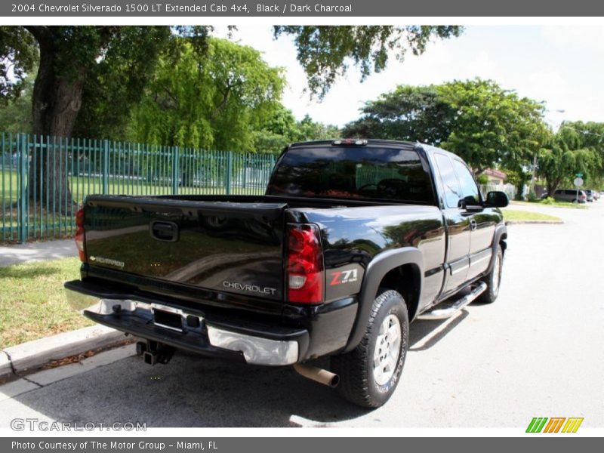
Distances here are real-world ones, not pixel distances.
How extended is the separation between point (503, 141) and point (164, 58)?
2192 centimetres

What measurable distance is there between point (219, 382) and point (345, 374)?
1162 millimetres

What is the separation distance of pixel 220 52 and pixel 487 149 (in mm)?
19162

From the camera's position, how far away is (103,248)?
3.62 m

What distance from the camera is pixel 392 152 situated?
4574mm

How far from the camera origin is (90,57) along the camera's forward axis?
11.0 metres

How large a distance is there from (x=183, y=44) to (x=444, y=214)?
12153 millimetres

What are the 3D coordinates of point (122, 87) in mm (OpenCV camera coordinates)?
(-5694, -4423, 15562)

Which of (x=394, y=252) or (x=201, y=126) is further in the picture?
(x=201, y=126)

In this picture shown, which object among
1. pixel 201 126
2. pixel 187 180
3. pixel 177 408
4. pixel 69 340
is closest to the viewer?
pixel 177 408

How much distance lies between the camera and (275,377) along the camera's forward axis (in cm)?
402

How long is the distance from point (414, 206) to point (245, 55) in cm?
3430

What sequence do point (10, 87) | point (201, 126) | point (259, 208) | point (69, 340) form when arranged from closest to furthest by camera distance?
point (259, 208)
point (69, 340)
point (10, 87)
point (201, 126)

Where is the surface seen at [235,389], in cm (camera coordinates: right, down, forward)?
(-50, 125, 374)

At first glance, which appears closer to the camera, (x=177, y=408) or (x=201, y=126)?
(x=177, y=408)

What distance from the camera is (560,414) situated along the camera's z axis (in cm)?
352

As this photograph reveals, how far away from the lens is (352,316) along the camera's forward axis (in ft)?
9.83

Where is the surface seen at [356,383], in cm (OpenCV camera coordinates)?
(36, 103, 322)

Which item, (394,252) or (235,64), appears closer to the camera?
(394,252)

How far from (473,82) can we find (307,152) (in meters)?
32.2

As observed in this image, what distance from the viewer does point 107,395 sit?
11.7ft

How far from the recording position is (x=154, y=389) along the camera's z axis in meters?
3.69

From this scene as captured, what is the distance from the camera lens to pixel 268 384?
3859mm
